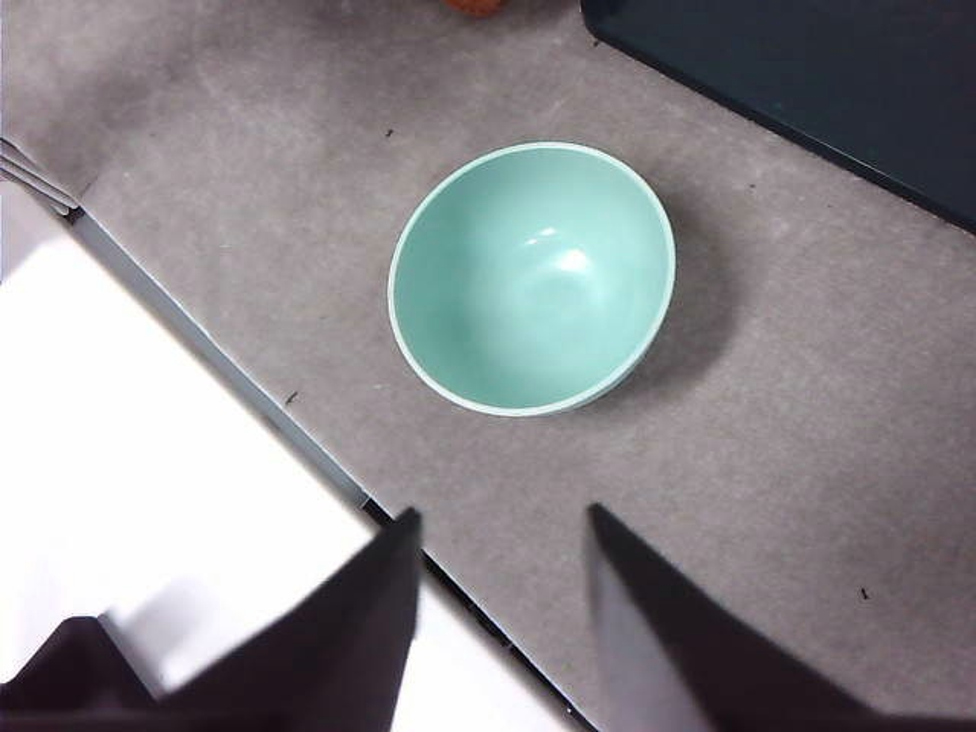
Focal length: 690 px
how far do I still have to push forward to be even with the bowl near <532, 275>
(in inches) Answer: 8.9 inches.
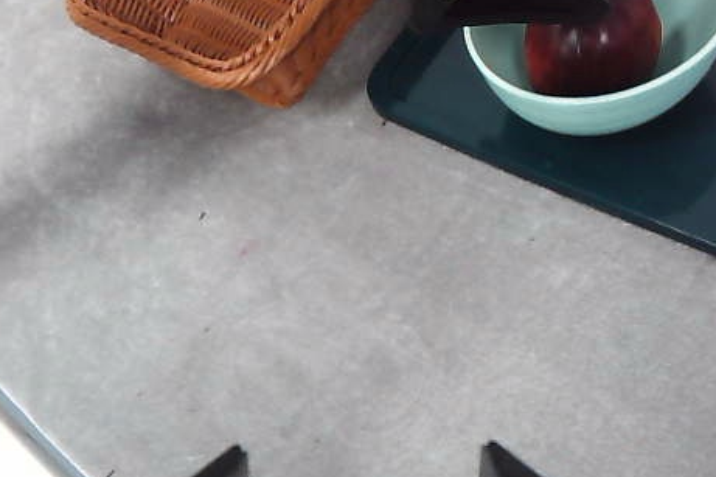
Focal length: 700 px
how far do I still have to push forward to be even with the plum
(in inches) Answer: 8.9 inches.
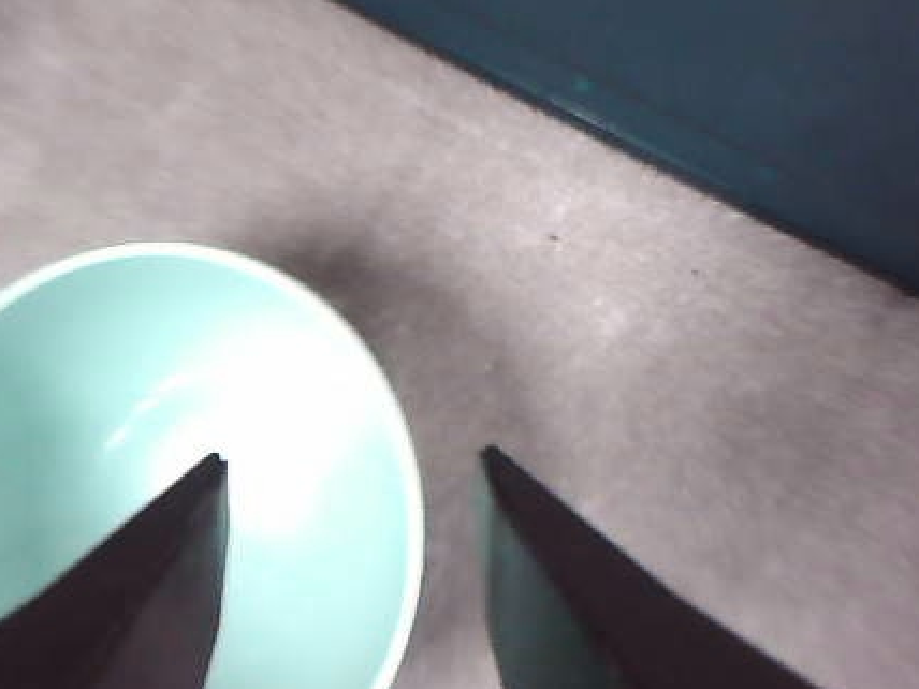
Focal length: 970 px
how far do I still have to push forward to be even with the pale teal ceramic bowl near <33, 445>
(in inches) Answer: 4.0 inches.
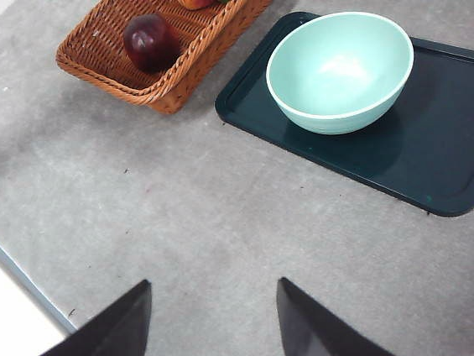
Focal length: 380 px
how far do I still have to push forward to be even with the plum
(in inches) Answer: 14.7 inches.
